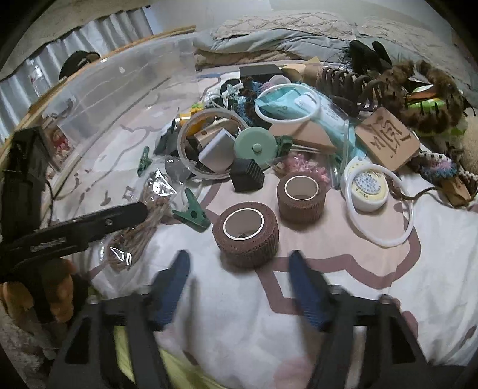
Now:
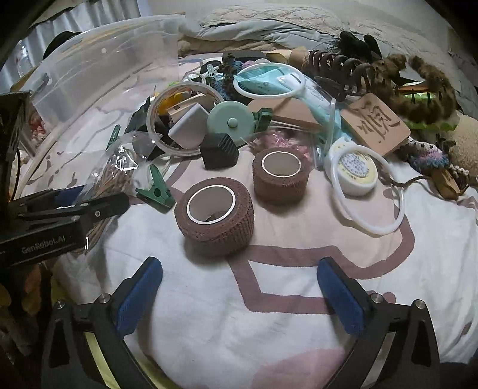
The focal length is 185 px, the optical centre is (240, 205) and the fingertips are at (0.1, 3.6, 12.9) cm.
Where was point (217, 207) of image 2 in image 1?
[248, 226]
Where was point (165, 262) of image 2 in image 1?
[203, 273]
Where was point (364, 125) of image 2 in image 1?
[376, 141]
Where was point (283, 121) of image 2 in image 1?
[302, 144]
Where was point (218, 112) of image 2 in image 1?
[243, 139]
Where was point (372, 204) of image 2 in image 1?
[383, 219]
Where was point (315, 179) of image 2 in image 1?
[332, 199]
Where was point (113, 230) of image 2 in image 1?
[155, 248]
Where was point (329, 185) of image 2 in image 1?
[344, 204]
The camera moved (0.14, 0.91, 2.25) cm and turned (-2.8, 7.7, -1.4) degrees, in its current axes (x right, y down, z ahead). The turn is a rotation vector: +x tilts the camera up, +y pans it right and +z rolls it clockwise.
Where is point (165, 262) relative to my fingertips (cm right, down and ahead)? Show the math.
In image 1: (203, 273)
Lens distortion: too large to triangulate
Estimated depth ≈ 10.9 cm
Right of the camera ≈ -4.9 cm
Down from the camera ≈ 3.7 cm
Offset = (right, down, depth) − fingertips = (-4.9, 3.7, 10.9) − (0.1, 3.6, 12.9) = (-5.0, 0.1, -2.0) cm
Is that point where the fingertips would close? maybe
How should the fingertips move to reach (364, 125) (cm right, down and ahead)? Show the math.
In image 1: (376, 141)
Lens distortion: too large to triangulate
Estimated depth ≈ 15.8 cm
Right of the camera ≈ 13.7 cm
Down from the camera ≈ -8.9 cm
Offset = (right, down, depth) − fingertips = (13.7, -8.9, 15.8) − (0.1, 3.6, 12.9) = (13.6, -12.5, 2.9) cm
Is that point where the fingertips would close? no
